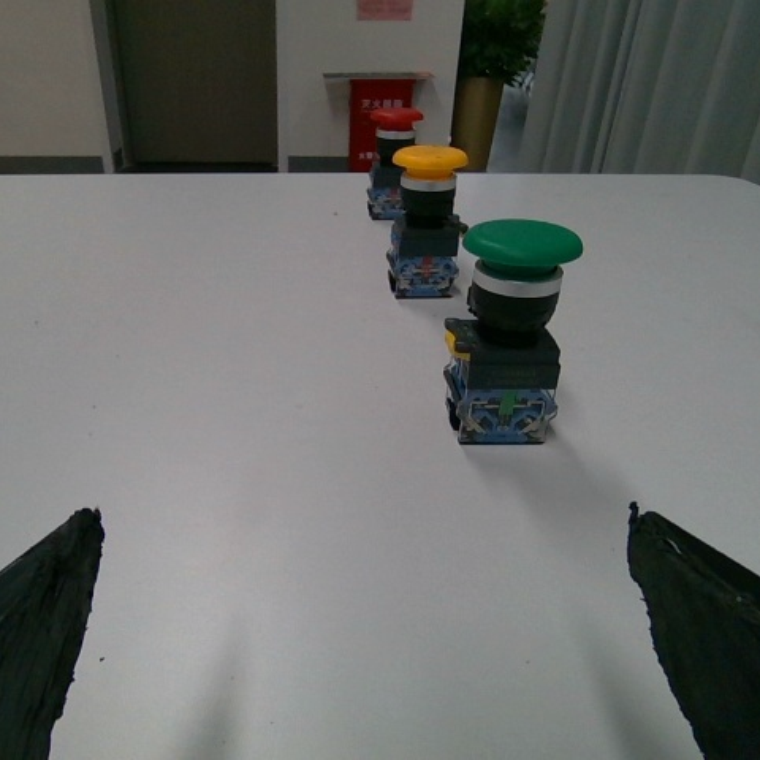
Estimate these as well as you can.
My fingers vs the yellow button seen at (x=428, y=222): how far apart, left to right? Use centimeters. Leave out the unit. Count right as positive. +5.8
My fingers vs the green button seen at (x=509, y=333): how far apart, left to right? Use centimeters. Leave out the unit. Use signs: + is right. +6.3
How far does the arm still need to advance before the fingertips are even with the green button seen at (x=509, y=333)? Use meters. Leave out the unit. 0.123
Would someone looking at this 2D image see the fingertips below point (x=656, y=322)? yes
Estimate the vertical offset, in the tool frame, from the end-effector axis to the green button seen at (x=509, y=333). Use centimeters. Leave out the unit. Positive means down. +2.3
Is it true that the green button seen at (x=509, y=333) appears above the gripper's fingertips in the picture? yes
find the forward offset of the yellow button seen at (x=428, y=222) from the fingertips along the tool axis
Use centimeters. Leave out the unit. 25.9
